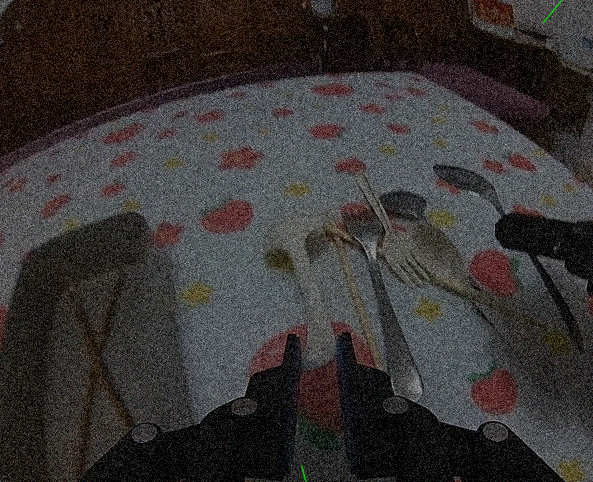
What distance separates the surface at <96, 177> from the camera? 384 mm
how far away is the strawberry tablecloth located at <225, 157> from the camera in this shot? 381 mm
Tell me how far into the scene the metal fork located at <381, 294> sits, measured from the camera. 219 mm
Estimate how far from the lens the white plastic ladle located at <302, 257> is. 229 mm
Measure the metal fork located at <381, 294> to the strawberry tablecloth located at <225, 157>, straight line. 259 mm
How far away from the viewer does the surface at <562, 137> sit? 1182 mm
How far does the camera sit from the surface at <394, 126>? 428 mm
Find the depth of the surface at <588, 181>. 1170 mm
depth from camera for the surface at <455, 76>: 1000 mm
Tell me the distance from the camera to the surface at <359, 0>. 1073 mm
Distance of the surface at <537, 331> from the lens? 185 mm
